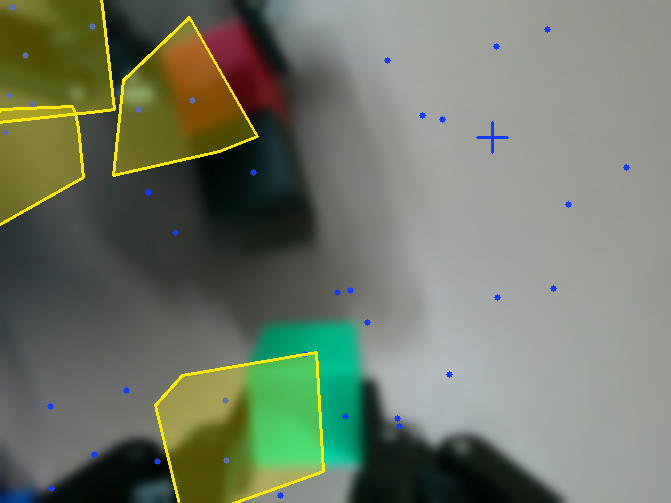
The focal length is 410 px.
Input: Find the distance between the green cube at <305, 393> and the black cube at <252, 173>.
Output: 8 centimeters.
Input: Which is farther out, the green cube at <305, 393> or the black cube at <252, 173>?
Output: The black cube.
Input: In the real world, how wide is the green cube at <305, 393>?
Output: 3 centimeters.
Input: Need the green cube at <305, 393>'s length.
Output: 5 centimeters.
